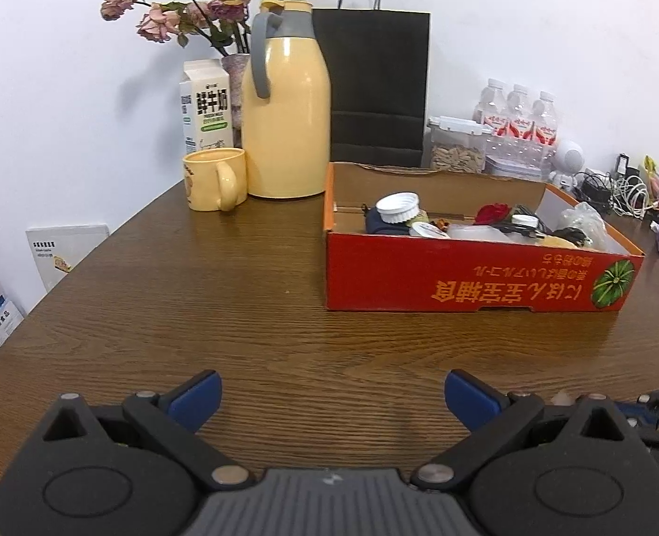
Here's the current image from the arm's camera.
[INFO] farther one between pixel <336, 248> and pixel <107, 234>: pixel <107, 234>
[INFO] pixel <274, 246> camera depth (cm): 38.8
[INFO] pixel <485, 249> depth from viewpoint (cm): 25.0
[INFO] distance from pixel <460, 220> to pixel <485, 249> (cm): 23.4
